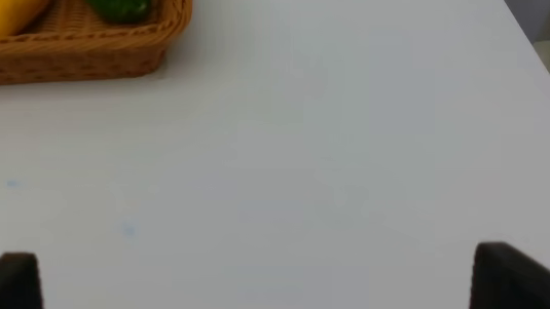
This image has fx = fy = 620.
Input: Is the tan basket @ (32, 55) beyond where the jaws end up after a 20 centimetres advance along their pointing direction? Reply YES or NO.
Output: YES
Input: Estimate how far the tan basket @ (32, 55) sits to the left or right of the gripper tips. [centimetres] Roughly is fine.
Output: left: 17 centimetres
